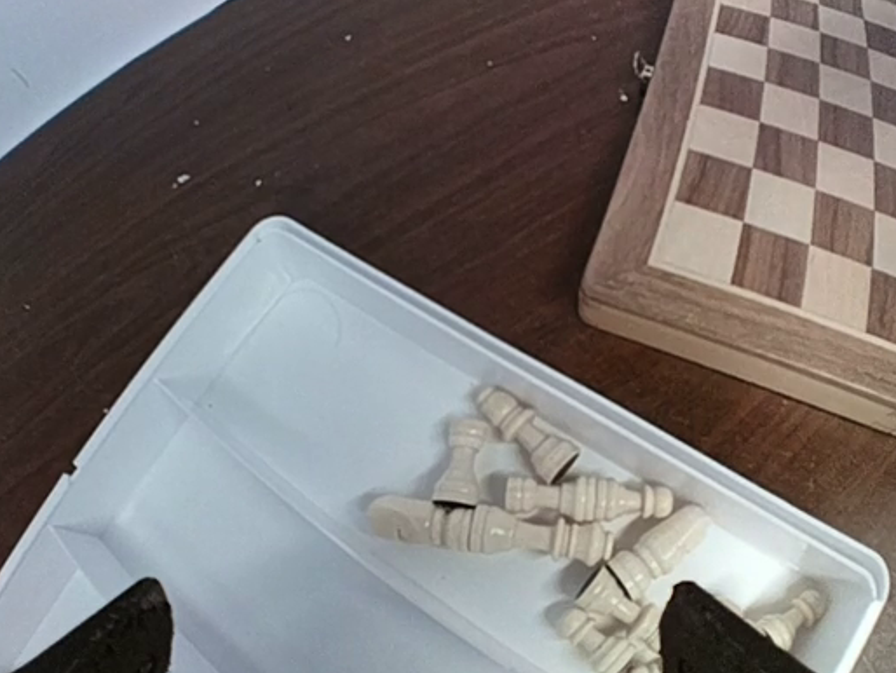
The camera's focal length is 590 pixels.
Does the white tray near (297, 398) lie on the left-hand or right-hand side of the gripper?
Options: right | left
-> left
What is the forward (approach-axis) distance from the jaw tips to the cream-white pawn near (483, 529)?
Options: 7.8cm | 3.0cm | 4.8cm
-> 7.8cm
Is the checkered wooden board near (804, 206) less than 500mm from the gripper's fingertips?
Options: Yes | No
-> Yes
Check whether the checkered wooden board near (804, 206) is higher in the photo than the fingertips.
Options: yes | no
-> yes
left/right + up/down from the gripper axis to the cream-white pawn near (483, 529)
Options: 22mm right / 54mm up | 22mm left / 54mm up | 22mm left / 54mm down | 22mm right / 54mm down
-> 22mm right / 54mm down
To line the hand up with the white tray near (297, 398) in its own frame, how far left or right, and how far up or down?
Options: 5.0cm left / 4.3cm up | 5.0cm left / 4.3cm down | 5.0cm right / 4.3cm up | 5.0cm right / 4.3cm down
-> 5.0cm left / 4.3cm down
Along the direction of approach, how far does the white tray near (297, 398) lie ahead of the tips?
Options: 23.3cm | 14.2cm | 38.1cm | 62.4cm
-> 14.2cm
